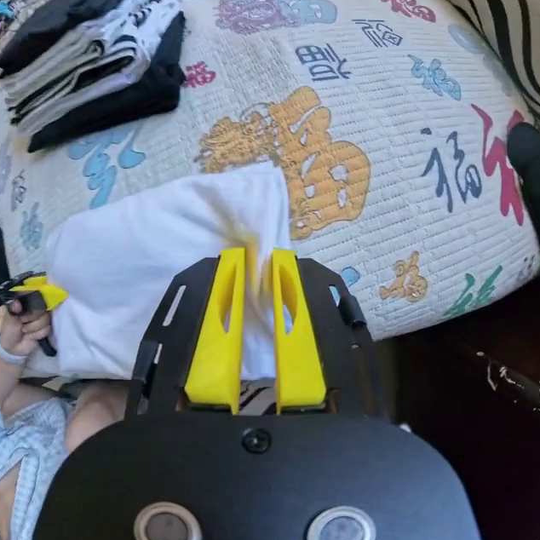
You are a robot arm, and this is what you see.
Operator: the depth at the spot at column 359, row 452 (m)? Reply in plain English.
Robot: That's 0.044 m.
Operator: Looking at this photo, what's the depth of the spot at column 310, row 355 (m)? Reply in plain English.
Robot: It's roughly 0.070 m from the lens.
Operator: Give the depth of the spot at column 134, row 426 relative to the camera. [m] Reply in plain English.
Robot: It's 0.046 m away.
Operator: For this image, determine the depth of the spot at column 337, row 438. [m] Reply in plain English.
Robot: About 0.047 m from the camera.
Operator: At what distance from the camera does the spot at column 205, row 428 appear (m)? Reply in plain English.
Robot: Roughly 0.048 m from the viewpoint.
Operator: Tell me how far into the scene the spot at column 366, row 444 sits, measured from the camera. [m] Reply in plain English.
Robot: Looks like 0.045 m.
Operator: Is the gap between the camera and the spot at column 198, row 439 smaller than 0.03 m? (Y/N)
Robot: N.
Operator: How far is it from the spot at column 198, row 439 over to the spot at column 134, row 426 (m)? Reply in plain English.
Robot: Approximately 0.017 m.
